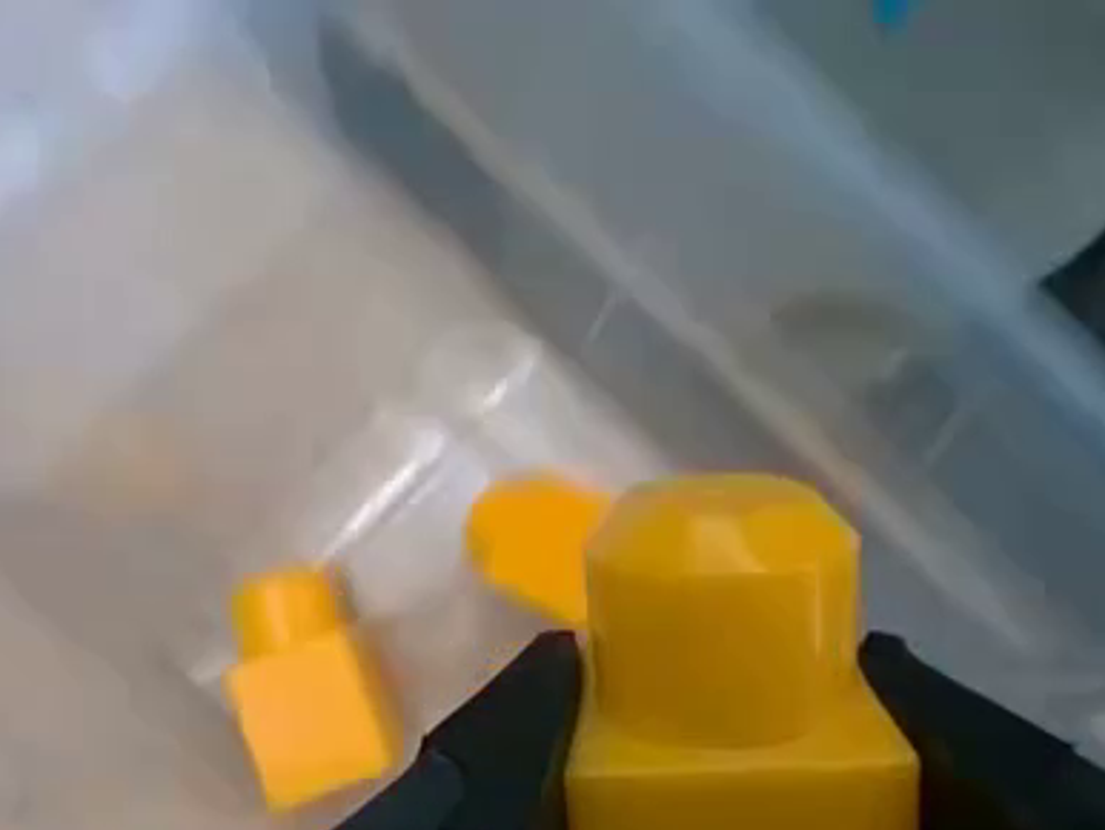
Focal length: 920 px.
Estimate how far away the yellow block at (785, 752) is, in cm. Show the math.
Real size ≈ 2.9 cm
Edges: (573, 752), (911, 752)
Size in pixels = 911 - 573 = 338 px
Depth = focal length · real size / size in pixels = 920 · 2.9 / 338 = 7.9 cm
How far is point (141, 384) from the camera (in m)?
0.262
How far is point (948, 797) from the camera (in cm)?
7.7
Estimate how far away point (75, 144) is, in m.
0.262
